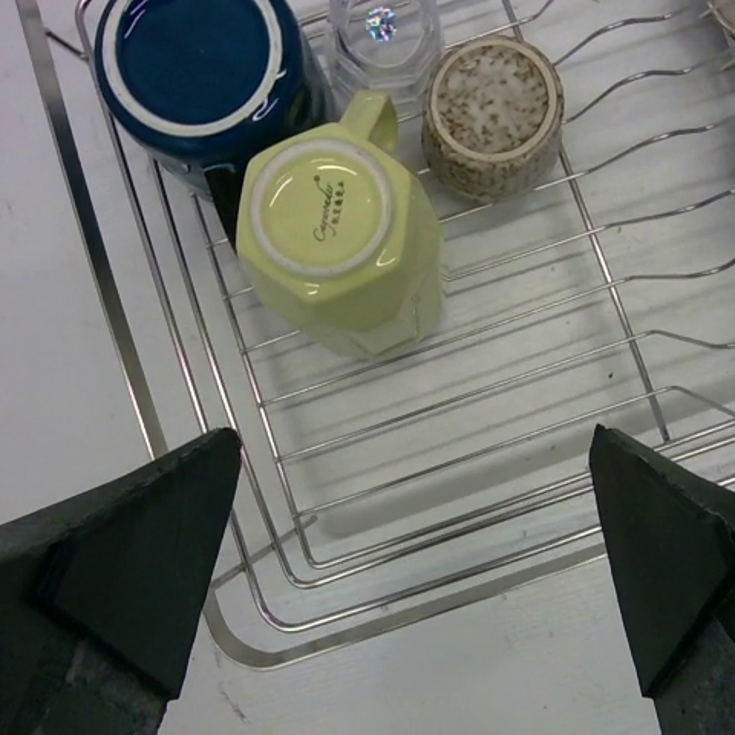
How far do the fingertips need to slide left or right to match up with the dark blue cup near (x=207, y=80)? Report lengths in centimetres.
Left by 8.3 centimetres
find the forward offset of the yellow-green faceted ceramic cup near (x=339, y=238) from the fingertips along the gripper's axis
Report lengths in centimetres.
8.7 centimetres
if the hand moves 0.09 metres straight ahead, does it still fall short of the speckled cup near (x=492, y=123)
Yes
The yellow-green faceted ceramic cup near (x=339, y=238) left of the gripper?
Yes
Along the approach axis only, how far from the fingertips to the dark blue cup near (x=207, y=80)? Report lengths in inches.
6.3 inches
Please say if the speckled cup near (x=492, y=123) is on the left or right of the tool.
Right
